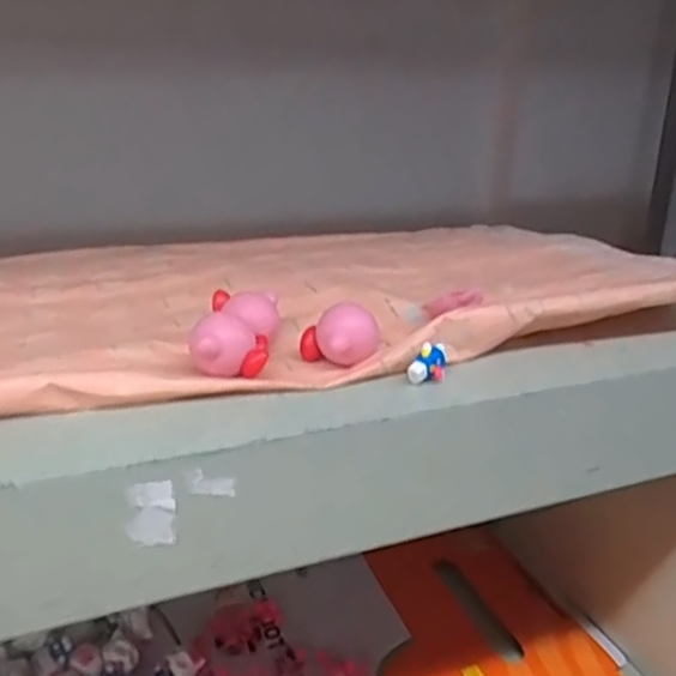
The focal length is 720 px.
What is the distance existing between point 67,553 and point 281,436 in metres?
0.085

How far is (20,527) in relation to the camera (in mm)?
239

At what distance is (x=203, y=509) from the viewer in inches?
10.52

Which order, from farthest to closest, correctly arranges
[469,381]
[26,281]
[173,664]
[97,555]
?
[173,664]
[26,281]
[469,381]
[97,555]

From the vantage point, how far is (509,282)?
1.421 ft

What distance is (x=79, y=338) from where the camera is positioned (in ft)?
1.197

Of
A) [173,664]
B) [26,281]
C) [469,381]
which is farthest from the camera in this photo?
[173,664]

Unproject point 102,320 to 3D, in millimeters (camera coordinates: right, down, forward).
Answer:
(-127, -9, 387)

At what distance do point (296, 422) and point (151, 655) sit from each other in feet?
1.042

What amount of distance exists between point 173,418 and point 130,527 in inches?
1.83

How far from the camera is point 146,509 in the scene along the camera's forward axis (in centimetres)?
25.8

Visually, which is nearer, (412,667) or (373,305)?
(373,305)

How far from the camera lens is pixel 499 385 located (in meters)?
0.322

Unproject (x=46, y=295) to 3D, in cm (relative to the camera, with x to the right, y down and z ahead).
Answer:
(-16.9, -2.5, 41.4)

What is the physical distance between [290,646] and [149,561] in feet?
0.988

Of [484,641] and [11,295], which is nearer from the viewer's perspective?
[11,295]

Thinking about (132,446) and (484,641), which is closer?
(132,446)

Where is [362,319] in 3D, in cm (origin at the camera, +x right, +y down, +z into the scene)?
(1.2, -0.9, 33.5)

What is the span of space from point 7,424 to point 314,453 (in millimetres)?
119

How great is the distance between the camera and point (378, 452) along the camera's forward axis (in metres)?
0.290

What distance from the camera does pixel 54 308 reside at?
399 millimetres

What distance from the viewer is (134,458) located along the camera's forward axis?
0.256m

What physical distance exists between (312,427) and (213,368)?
0.060 metres
